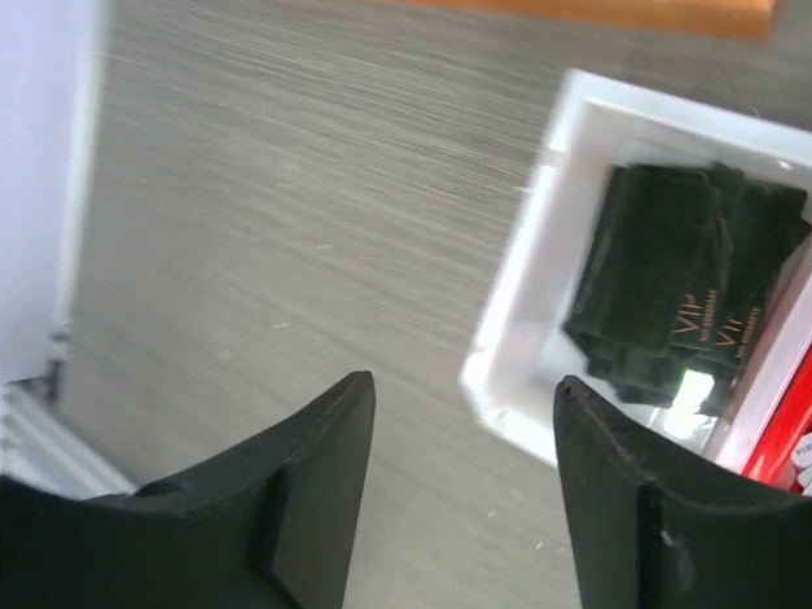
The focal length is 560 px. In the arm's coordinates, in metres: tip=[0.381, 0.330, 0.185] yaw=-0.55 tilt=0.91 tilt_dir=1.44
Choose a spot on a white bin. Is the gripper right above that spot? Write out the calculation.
White bin: pixel (620, 123)
Where the gripper would land: (604, 333)
Offset right in the image ≈ 0.017 m
Offset up in the image ≈ 0.093 m
Image right, in the arm's axes = (cos(yaw), sin(yaw)) = (cos(-0.55), sin(-0.55)) = (0.853, -0.523)
Image up, in the arm's axes = (-sin(yaw), cos(yaw)) = (0.523, 0.853)
Move = offset right × image right + offset up × image up = 0.017 × (0.853, -0.523) + 0.093 × (0.523, 0.853) = (0.063, 0.070) m
Goal = tip + move = (0.381, 0.330) + (0.063, 0.070) = (0.444, 0.400) m
Distance to move = √(0.063² + 0.070²) = 0.094 m
Lined up (within 0.02 m)? 0.094 ≥ 0.02, so no
